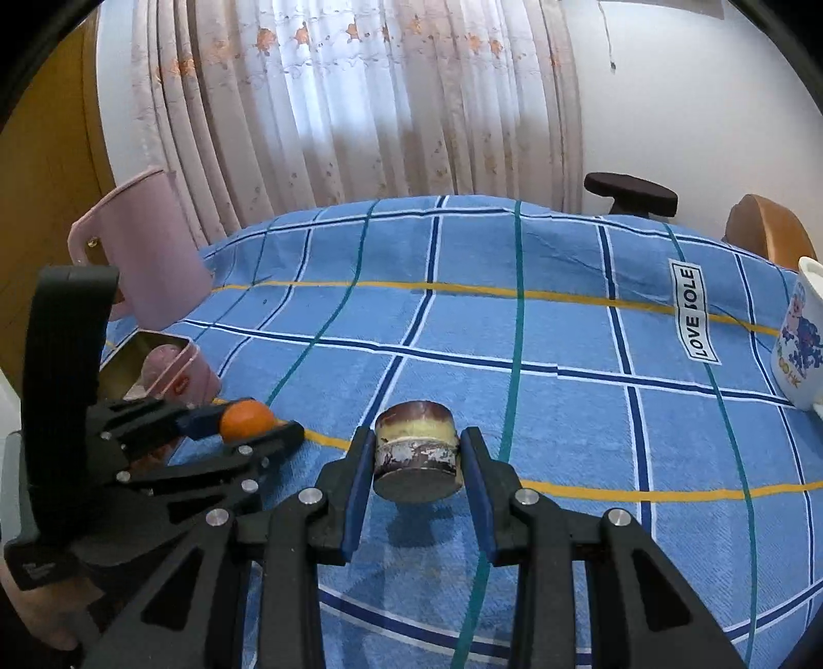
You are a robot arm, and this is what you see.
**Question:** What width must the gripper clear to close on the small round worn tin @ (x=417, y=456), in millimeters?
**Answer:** 30 millimeters.

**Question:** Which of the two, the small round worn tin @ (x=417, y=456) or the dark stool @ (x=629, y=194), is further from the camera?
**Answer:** The dark stool.

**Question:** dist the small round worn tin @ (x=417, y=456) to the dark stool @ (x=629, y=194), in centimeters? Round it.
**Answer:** 191 centimeters.

